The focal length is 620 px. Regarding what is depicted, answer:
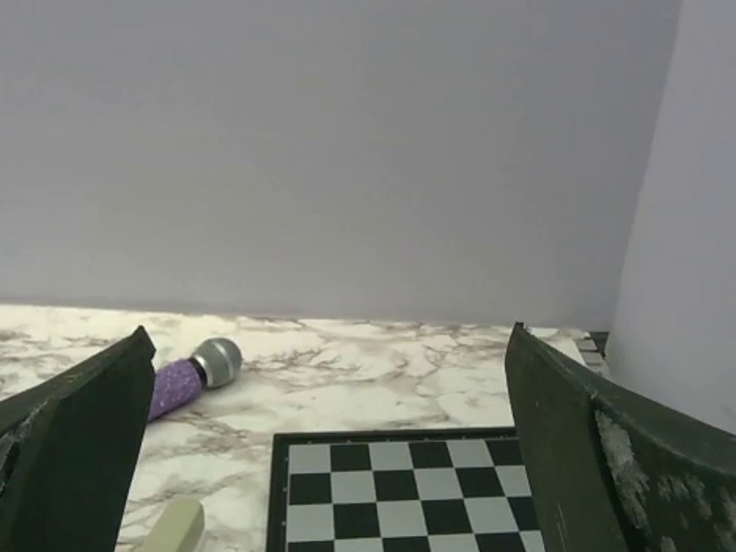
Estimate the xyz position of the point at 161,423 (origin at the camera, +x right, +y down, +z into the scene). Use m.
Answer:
(-0.205, 0.146, 0.607)

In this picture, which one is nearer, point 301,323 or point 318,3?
point 318,3

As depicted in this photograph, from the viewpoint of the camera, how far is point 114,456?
12.3cm

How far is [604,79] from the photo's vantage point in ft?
2.21

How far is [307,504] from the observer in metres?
0.50

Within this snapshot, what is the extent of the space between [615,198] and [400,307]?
0.29 meters

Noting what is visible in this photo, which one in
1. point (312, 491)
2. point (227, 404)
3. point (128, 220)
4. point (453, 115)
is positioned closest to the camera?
point (312, 491)

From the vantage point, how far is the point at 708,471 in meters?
0.07

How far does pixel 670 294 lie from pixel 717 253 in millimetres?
92

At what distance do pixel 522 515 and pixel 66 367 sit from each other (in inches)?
19.98

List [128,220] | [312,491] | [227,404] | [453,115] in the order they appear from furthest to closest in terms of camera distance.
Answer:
[128,220], [453,115], [227,404], [312,491]

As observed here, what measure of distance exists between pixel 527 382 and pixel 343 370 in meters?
0.58

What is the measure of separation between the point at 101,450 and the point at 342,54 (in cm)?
61.2

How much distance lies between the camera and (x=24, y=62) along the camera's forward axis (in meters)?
0.67

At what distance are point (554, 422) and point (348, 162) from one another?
626mm

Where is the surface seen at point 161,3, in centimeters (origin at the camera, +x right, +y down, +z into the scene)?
(-22.0, -28.9, 64.4)

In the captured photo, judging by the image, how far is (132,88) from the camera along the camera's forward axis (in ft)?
2.25

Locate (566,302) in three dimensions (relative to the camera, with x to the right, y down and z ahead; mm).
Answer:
(255, 34, 798)

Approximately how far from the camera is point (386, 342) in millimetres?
759

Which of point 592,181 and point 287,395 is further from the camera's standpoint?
point 592,181

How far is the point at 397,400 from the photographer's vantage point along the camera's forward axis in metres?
0.66

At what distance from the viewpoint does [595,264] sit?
77.3 cm

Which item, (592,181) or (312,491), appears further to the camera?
(592,181)
